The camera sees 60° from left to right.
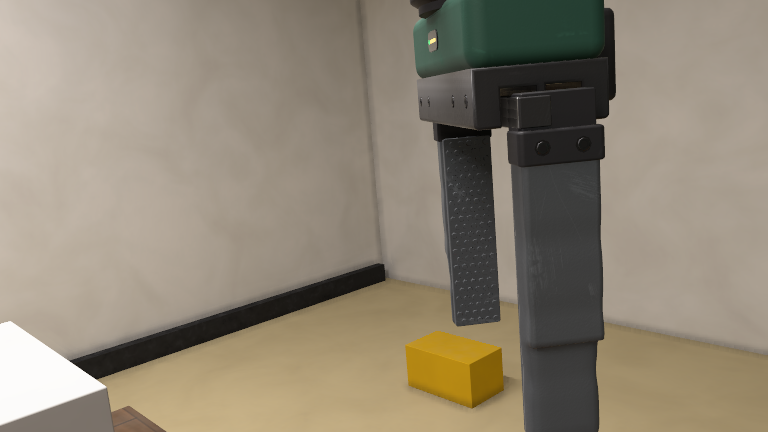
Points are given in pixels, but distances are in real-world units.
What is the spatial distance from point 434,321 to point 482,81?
3.336 metres

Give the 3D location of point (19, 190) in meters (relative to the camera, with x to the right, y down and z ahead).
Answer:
(-1.587, -0.111, 2.875)

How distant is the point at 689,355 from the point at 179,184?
2528 mm

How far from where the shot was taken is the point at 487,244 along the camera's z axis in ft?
1.113

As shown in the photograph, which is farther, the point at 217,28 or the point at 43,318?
the point at 217,28

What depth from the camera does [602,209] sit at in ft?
10.385

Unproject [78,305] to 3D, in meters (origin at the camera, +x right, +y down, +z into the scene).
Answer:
(-1.425, 0.417, 3.080)

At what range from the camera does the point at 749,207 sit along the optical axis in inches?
105.77

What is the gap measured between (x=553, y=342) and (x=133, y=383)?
10.259 feet

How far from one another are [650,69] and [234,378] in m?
2.290

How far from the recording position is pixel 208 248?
3.519m

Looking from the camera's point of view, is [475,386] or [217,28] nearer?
[475,386]

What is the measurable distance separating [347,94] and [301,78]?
0.357 meters

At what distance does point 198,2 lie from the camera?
3.379 metres

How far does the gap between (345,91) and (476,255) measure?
12.589ft

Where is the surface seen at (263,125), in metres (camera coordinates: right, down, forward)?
(-0.675, -0.507, 3.697)

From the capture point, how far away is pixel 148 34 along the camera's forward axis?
10.543 feet

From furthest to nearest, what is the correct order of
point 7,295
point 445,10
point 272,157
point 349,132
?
point 349,132 > point 272,157 > point 7,295 > point 445,10

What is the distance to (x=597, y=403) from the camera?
0.738 feet

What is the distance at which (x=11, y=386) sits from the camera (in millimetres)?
622

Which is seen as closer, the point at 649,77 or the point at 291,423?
the point at 291,423

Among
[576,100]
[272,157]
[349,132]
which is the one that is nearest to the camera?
[576,100]

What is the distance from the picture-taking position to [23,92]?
2.857m
